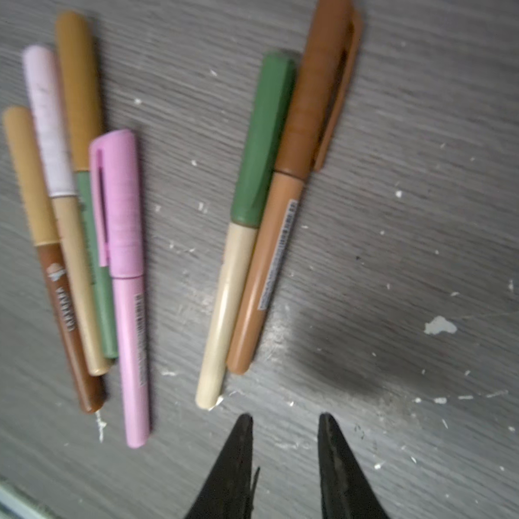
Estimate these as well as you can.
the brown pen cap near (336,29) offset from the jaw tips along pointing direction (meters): 0.052
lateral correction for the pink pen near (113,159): left
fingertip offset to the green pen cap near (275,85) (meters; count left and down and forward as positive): (+0.007, -0.094, +0.050)
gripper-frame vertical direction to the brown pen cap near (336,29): up
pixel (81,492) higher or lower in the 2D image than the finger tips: lower
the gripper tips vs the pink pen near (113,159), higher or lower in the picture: lower
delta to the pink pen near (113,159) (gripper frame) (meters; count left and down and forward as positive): (+0.072, -0.070, +0.057)
